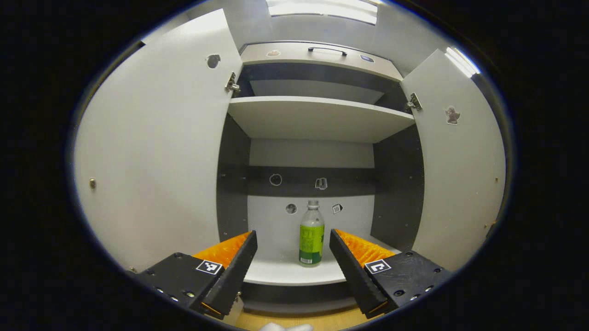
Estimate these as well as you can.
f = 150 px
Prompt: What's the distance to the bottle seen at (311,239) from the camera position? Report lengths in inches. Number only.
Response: 12.4

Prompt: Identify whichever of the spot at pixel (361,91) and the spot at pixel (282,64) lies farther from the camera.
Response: spot at pixel (361,91)

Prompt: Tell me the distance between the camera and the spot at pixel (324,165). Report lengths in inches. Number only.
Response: 19.5

